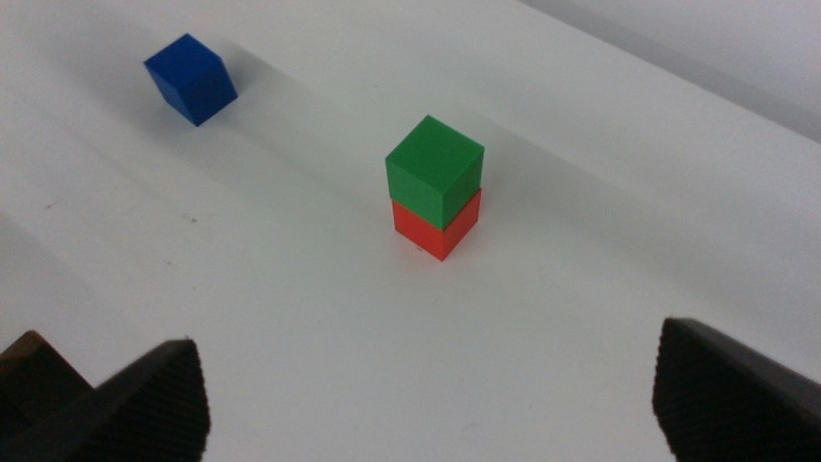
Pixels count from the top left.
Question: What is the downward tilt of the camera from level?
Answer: ~61 degrees.

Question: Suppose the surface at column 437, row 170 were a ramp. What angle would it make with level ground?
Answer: ~10 degrees.

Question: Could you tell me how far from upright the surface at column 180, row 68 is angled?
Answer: ~88 degrees.

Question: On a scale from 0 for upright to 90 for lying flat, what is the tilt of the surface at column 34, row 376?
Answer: ~87 degrees.

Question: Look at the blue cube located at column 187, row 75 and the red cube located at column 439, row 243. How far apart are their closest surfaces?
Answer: ~8.0 inches.

